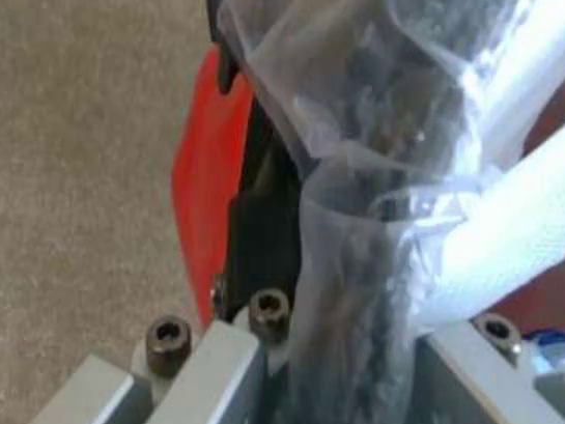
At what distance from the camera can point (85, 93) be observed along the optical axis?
40.9 cm

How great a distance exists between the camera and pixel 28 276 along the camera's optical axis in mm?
370

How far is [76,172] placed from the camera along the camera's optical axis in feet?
1.305

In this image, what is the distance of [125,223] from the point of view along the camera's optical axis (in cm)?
41.4

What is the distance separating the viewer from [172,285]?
428 mm

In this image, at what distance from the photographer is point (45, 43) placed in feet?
1.301

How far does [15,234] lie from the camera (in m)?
0.369

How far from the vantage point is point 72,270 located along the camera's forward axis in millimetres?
388

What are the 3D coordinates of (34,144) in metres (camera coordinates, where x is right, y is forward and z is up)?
(-0.195, 0.384, 0.040)

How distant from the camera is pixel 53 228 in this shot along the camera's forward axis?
0.384 m

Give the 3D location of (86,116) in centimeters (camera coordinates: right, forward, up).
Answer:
(-16.3, 40.8, 5.9)
